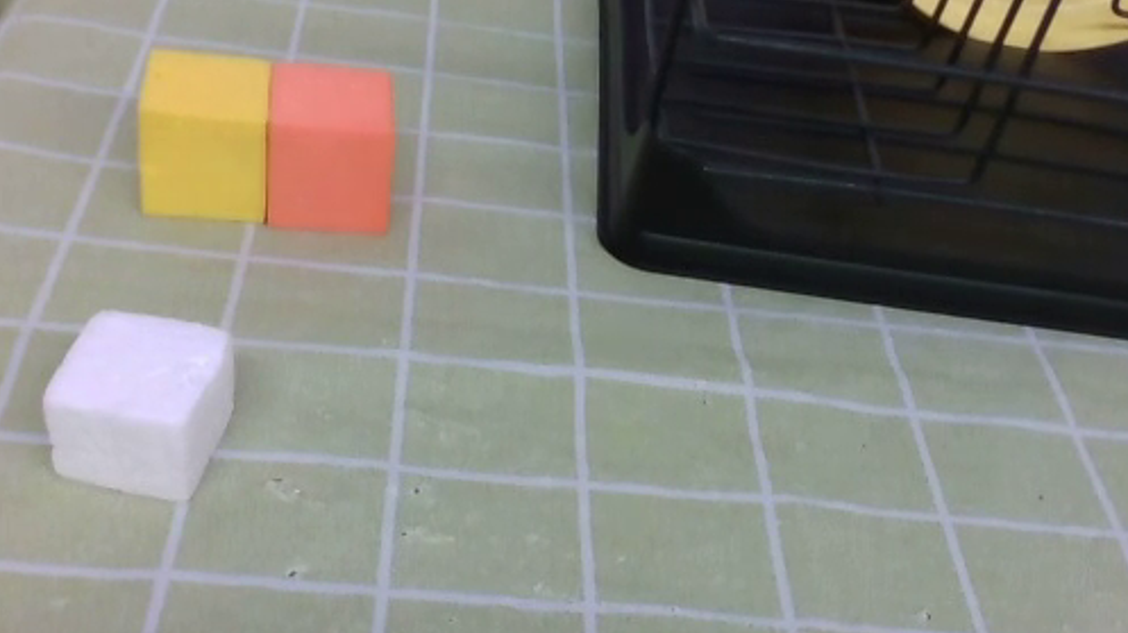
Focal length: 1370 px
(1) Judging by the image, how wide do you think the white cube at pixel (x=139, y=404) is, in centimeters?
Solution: 4.3 cm
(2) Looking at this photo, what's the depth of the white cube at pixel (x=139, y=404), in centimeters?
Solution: 31.9 cm
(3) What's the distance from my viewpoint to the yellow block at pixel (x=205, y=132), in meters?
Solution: 0.399 m
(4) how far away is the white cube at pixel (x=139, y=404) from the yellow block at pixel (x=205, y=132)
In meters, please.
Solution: 0.114 m
